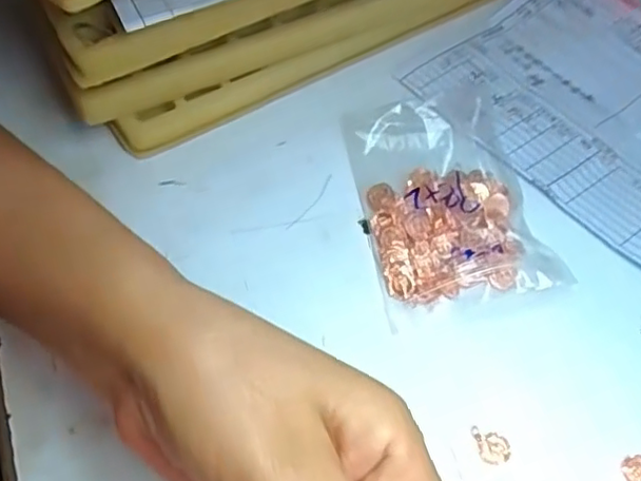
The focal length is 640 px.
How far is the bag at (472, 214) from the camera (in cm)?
29.1
